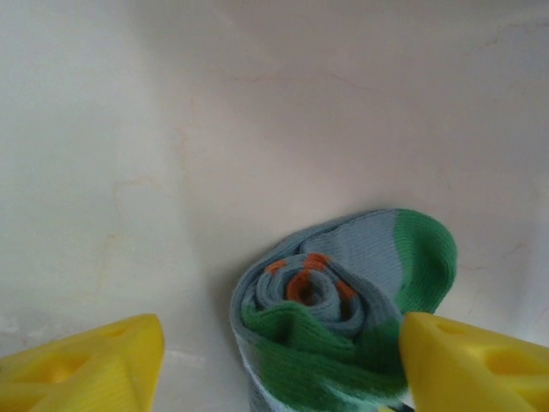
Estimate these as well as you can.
From where the picture was taken, the spiral at pixel [343, 310] is about 0.115 m away.
The spot at pixel [536, 291] has a depth from the camera of 0.310 m.
Straight-line distance, the spot at pixel [536, 291] to the spiral at pixel [343, 310]: 0.297 m.
The spot at pixel [166, 40] has a depth from the camera of 0.115 m.
